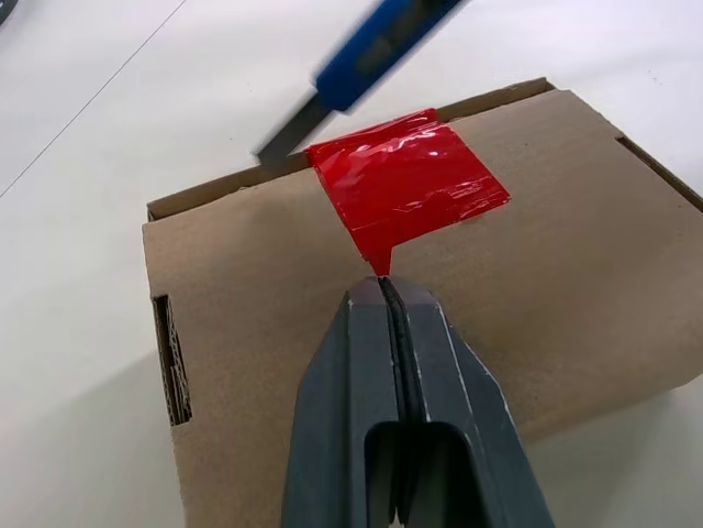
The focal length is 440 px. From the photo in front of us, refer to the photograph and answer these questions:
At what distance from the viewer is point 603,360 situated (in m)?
0.09

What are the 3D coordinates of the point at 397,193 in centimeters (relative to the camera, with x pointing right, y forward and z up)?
(1.4, 13.0, 2.1)

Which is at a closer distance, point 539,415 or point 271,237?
point 539,415

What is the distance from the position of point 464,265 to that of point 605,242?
0.04 metres

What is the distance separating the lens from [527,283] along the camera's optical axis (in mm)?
107

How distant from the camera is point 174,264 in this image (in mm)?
121

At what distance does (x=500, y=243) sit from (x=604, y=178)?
0.04 meters

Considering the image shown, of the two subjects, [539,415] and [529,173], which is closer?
[539,415]

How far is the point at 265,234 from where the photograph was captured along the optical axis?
12.5 cm

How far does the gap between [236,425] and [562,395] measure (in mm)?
68

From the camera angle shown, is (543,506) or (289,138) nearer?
(543,506)

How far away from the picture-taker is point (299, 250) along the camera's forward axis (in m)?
0.12

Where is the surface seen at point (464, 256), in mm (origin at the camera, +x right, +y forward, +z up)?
(30, 114, 2)

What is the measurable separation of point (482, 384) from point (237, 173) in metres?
0.11

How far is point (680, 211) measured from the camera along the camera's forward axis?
11.8cm

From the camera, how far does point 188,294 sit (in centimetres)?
11.4

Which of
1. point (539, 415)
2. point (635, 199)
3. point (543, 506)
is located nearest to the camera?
point (543, 506)

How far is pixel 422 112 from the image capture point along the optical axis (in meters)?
0.15

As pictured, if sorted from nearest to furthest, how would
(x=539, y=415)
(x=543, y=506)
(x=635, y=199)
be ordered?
(x=543, y=506), (x=539, y=415), (x=635, y=199)

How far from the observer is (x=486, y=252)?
114mm

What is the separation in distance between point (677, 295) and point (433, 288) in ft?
0.19

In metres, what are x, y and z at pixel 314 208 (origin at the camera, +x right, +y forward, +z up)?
(-0.011, 0.130, 0.017)
